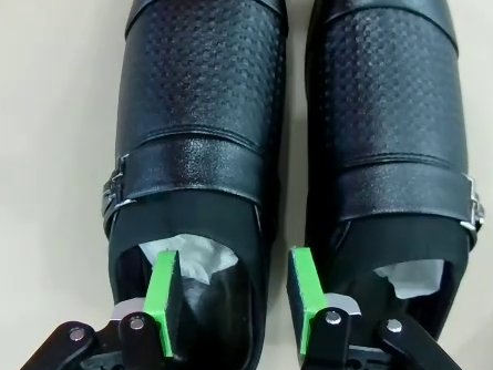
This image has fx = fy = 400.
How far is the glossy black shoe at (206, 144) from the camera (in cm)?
18.0
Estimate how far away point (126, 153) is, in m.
0.169
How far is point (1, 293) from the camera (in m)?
0.270
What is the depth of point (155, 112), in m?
0.166
